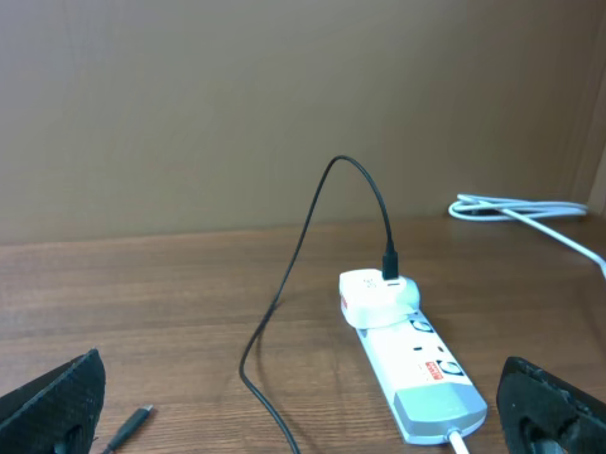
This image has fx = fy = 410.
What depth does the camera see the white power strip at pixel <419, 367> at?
32.2 cm
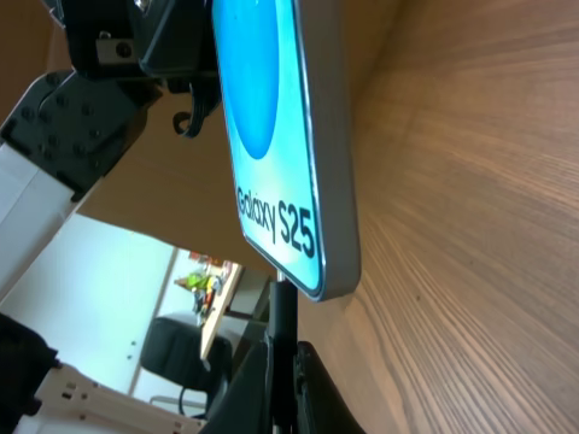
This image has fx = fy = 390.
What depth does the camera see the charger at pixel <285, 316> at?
9.4 cm
